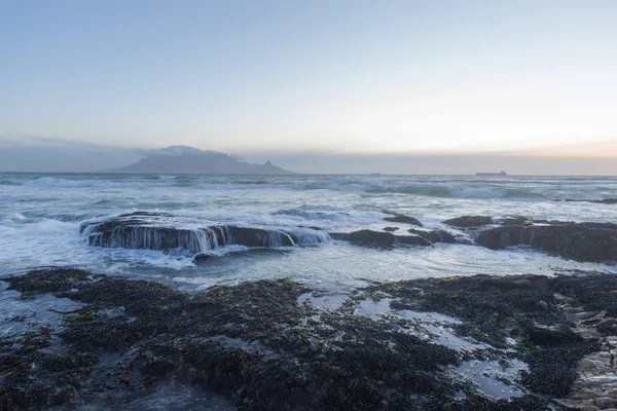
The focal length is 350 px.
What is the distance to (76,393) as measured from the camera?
174 inches

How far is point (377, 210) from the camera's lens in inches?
978

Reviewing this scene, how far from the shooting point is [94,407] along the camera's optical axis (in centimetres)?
416

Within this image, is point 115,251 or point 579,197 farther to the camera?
point 579,197

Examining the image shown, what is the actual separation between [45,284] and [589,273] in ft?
46.1

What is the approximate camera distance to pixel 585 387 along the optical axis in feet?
13.8

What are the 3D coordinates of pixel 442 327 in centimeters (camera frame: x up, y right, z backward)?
(-220, 243, -630)

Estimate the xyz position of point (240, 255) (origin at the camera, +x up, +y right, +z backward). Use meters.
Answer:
(-1.77, -2.43, -12.38)

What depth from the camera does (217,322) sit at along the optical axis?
625cm

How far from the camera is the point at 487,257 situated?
12.6m

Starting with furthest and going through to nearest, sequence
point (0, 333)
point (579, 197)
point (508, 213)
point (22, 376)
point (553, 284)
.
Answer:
point (579, 197) > point (508, 213) > point (553, 284) > point (0, 333) > point (22, 376)

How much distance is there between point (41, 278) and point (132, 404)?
6323 millimetres

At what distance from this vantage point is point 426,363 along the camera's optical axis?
16.1 ft

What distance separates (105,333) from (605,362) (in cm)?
746

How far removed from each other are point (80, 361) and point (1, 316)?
2.87 m

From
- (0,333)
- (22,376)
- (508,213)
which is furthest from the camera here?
(508,213)

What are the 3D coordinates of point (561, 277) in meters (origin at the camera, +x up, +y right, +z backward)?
(-1.81, 6.32, -8.69)

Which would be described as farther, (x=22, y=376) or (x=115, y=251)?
(x=115, y=251)

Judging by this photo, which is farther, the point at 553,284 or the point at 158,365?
the point at 553,284

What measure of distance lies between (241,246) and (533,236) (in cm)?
1206

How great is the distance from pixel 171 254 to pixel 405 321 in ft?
28.6

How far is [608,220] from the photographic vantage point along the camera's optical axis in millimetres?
20594

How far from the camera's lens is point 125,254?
12.1 meters
